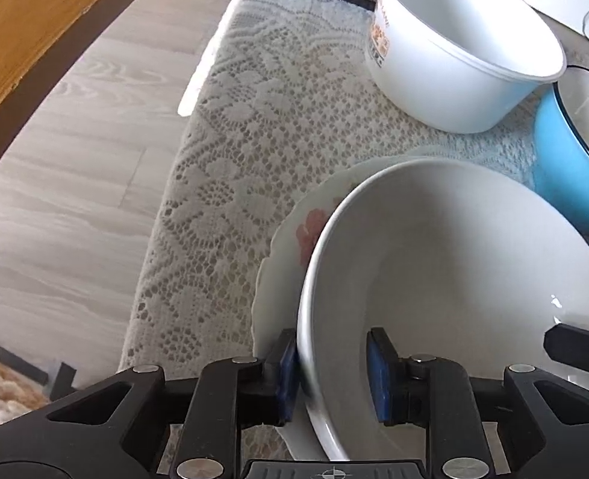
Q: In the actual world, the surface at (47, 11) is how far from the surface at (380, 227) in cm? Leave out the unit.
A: 15.3
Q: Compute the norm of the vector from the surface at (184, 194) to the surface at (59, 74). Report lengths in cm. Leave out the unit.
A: 11.2
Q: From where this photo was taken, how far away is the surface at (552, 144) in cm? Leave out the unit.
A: 25.3
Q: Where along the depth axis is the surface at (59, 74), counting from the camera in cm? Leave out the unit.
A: 12.9
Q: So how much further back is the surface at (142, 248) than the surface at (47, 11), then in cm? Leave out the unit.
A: 52.5
